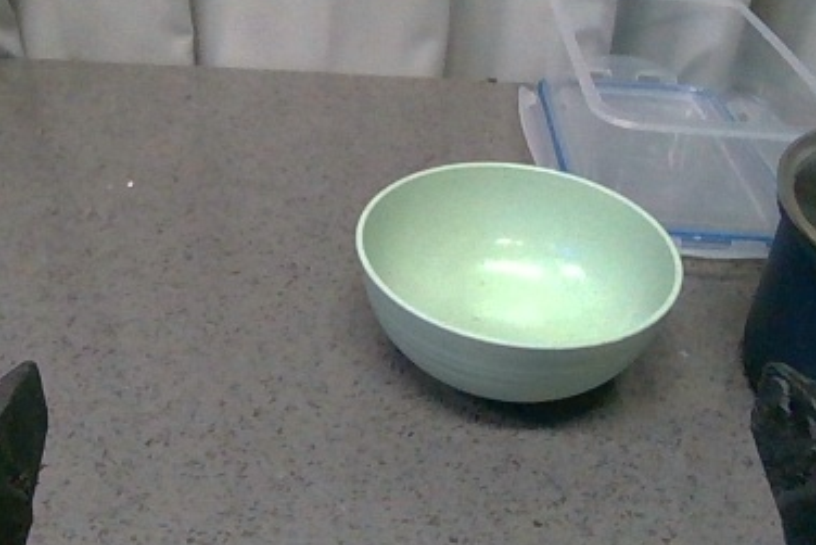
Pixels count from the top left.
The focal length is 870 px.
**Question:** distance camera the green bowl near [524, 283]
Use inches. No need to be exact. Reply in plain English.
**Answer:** From where the picture was taken, the green bowl near [524, 283] is about 17 in away.

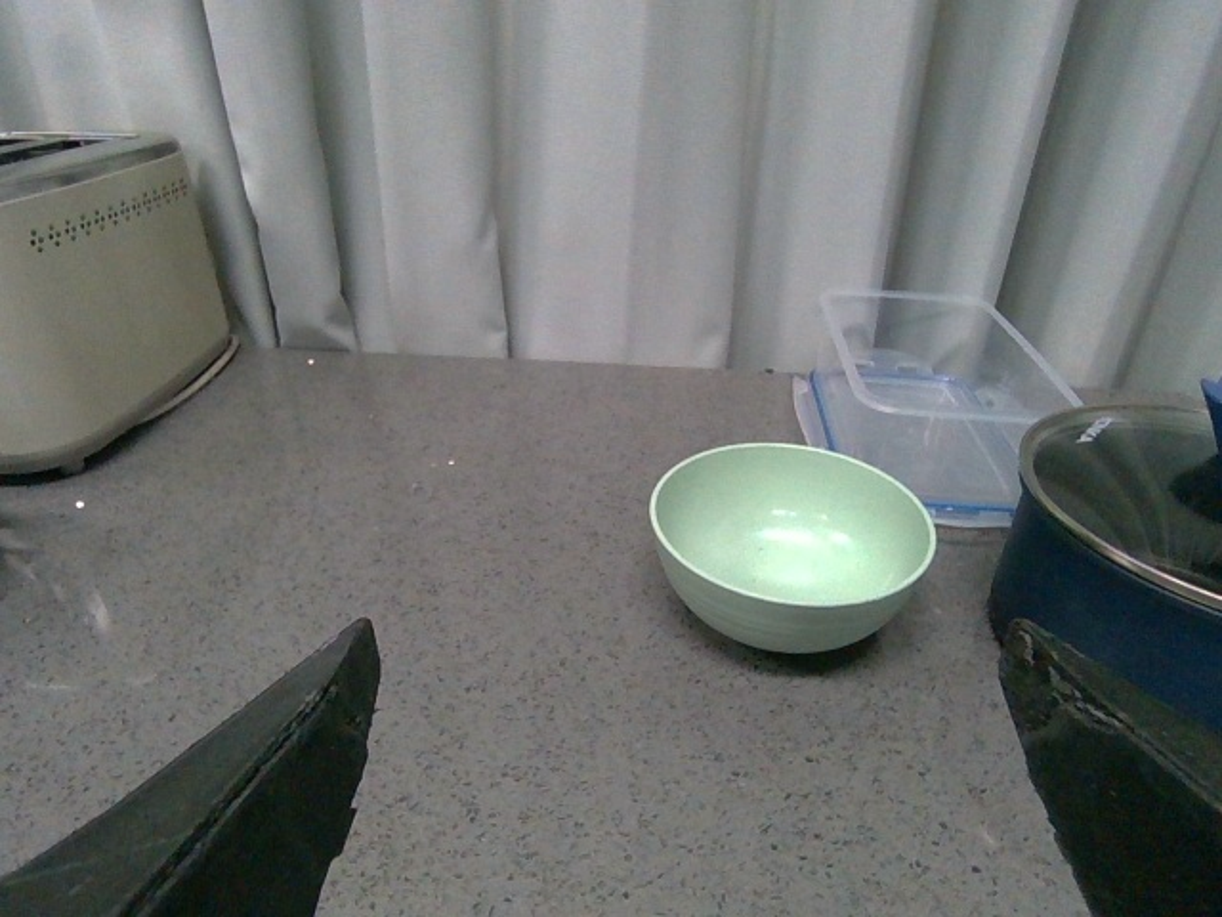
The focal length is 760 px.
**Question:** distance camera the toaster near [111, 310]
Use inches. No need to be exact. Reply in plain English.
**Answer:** From where the picture was taken, the toaster near [111, 310] is about 21 in away.

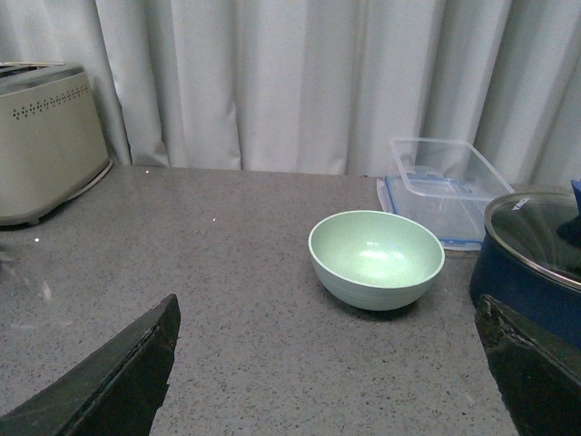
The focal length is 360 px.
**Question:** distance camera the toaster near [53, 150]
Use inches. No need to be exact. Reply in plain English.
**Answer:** From where the picture was taken, the toaster near [53, 150] is about 21 in away.

